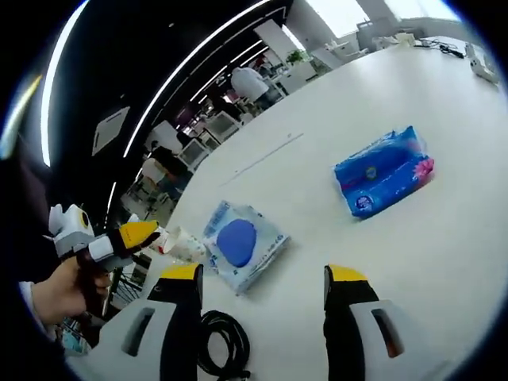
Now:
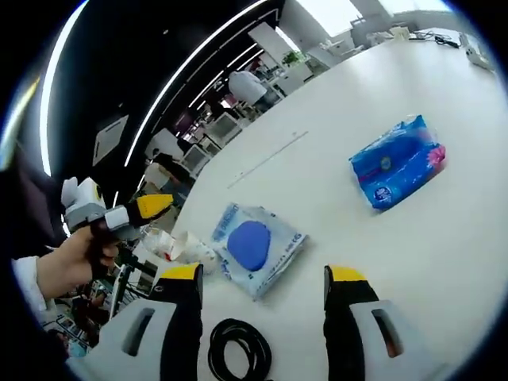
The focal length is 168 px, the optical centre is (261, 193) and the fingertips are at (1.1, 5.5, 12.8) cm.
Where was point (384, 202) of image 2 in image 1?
[365, 210]
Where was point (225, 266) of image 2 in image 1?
[213, 261]
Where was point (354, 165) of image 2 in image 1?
[337, 173]
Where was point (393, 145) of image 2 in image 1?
[380, 155]
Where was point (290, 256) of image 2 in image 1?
[271, 256]
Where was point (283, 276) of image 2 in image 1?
[264, 274]
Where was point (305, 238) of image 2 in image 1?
[286, 239]
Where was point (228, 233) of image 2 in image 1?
[218, 230]
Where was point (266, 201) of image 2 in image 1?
[255, 200]
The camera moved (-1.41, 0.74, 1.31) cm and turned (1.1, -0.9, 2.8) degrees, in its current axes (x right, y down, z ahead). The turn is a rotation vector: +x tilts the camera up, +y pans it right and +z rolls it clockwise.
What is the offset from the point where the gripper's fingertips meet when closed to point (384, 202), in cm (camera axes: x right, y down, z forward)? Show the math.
In image 1: (365, 210)
Lens distortion: too large to triangulate
Depth ~ 14.7 cm
Right of the camera ~ 13.3 cm
Down from the camera ~ 0.9 cm
Offset = (right, down, depth) - fingertips = (13.3, 0.9, 14.7) - (1.1, 5.5, 12.8) = (12.2, -4.6, 1.9) cm
Between the fingers? no
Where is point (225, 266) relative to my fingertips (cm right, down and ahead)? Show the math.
In image 1: (213, 261)
Lens distortion: small
Corrected for the turn = (213, 261) rotated by (-1.1, 0.9, -2.8) degrees = (219, 267)
Shift in x = 219 - 225 = -6 px, too small to triangulate
Depth ~ 27.3 cm
Right of the camera ~ -6.5 cm
Down from the camera ~ 12.8 cm
Offset = (right, down, depth) - fingertips = (-6.5, 12.8, 27.3) - (1.1, 5.5, 12.8) = (-7.6, 7.3, 14.5) cm
Between the fingers? no
